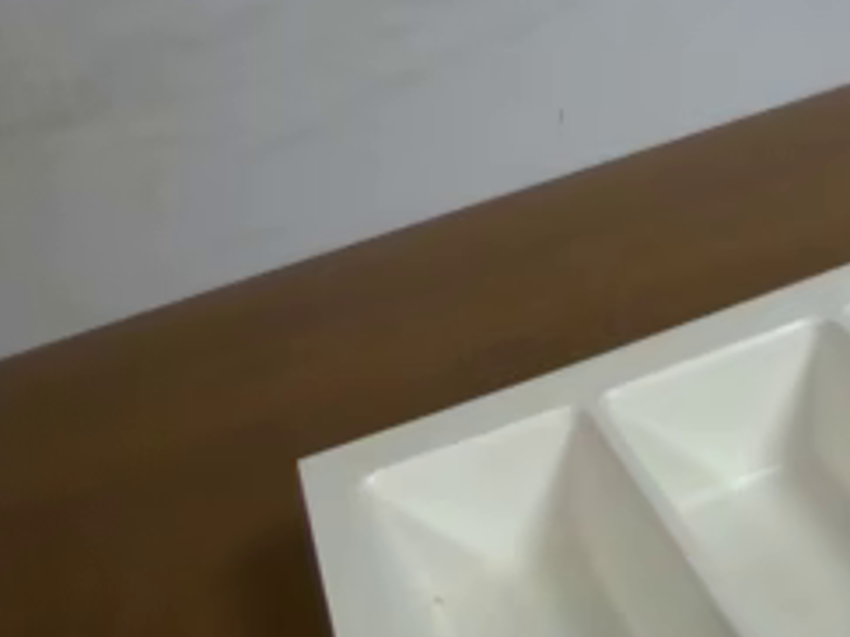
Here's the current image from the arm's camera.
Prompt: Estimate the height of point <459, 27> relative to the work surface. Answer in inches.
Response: Approx. 3.7 inches

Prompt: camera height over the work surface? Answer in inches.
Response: Approx. 9.8 inches

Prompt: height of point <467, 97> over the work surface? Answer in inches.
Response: Approx. 2.3 inches

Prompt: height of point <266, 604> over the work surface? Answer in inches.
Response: Approx. 0.0 inches

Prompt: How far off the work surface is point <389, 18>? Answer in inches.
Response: Approx. 4.3 inches

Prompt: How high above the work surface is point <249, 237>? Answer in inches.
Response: Approx. 0.9 inches

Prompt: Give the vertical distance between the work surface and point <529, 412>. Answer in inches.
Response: Approx. 1.9 inches

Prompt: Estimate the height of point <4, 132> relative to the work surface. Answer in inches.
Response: Approx. 4.5 inches

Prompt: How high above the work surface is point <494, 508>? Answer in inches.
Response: Approx. 0.8 inches

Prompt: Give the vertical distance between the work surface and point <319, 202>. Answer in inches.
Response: Approx. 1.1 inches

